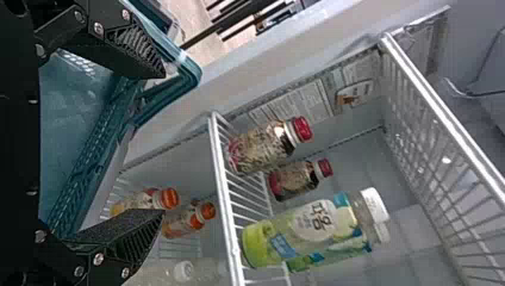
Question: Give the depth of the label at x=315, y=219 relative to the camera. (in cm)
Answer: 30.1 cm

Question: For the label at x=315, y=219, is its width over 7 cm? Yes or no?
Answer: no

